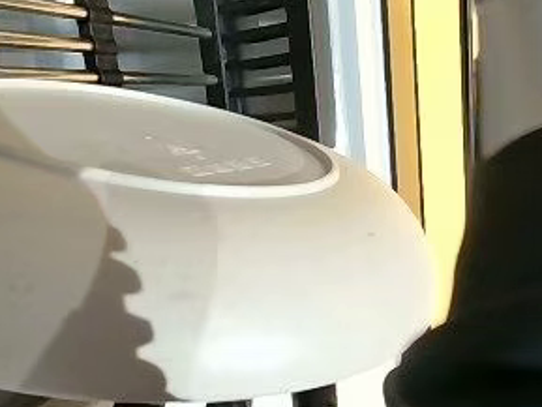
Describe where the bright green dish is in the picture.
The dish isn't bright green; it is white or pale grey, and it fills much of the left and centre of the picture.

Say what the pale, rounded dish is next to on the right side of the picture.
It is next to a black object at the right edge.

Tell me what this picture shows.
A close-up of the underside of a pale dish in bright light, with metal rods and black slatted parts behind it, a yellow strip to the right and a dark object at the right edge.

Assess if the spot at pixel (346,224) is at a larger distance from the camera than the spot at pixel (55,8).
No

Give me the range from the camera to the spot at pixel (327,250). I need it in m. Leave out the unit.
0.129

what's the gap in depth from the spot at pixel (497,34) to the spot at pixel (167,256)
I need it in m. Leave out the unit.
0.034

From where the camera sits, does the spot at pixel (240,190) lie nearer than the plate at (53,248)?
No

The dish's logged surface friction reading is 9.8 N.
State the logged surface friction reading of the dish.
9.8 N

